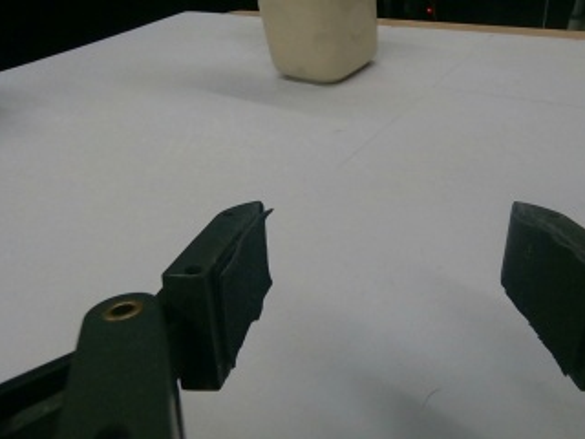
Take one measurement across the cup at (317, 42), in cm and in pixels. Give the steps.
Physical span ≈ 9.4 cm
Edge pixels: (267, 42), (375, 42)
Apparent span = 375 − 267 = 108 px
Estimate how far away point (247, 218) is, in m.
0.09
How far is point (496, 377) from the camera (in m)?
0.13
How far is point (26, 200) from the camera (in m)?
0.25
